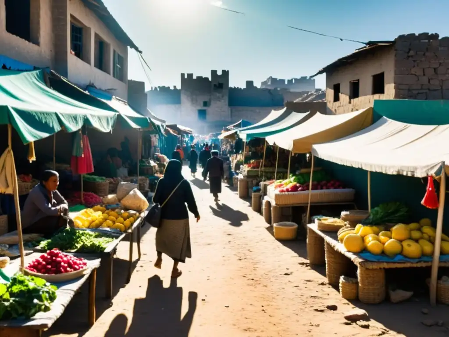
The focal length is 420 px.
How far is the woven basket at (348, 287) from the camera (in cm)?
502.7
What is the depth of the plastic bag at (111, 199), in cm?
849.2
